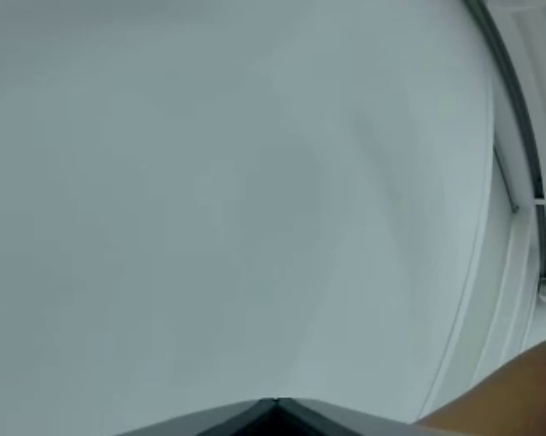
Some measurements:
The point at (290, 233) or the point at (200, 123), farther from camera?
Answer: The point at (290, 233)
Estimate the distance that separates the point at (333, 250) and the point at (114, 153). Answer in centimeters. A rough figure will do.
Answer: 33 cm
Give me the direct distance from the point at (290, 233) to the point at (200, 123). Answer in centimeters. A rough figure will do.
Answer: 19 cm
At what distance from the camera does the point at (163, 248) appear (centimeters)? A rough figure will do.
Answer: 27 cm
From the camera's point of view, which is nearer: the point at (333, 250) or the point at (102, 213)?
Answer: The point at (102, 213)
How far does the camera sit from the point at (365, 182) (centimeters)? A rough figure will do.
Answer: 45 cm
